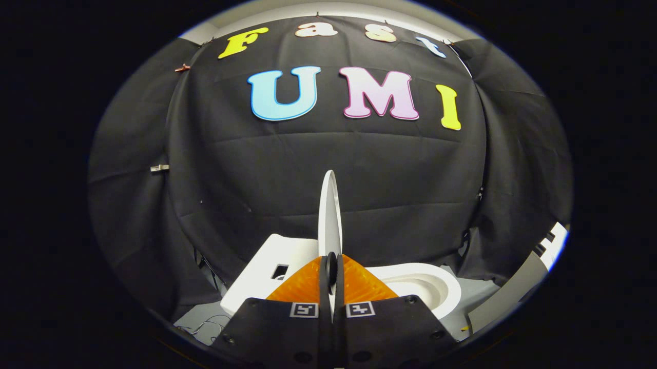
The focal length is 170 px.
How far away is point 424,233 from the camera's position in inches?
33.63

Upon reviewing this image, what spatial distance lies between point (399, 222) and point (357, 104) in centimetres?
69.0

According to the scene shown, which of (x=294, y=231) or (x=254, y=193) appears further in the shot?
(x=294, y=231)

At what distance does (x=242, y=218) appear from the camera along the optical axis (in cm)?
72.5

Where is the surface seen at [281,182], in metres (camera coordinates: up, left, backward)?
(0.045, 0.222, -0.699)

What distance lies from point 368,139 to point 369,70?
41.1 centimetres

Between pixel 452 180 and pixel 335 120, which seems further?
pixel 452 180

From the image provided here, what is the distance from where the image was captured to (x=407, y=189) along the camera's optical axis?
76.7cm

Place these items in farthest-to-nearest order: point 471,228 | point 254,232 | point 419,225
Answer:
point 471,228
point 419,225
point 254,232

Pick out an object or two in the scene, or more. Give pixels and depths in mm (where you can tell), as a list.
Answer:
- toilet lid [329, 214]
- booth wall [257, 168]: 670 mm
- toilet bowl [428, 288]: 483 mm

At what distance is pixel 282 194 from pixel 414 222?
27.47 inches

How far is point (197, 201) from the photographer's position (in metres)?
0.668

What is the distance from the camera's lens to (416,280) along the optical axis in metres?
0.514

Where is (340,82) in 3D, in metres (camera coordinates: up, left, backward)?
(0.557, -0.030, -0.599)

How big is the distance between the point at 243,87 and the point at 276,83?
0.162 meters

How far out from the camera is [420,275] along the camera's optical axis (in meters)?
0.503

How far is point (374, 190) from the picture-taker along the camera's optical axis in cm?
75.3

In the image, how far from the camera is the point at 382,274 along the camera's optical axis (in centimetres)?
52.6
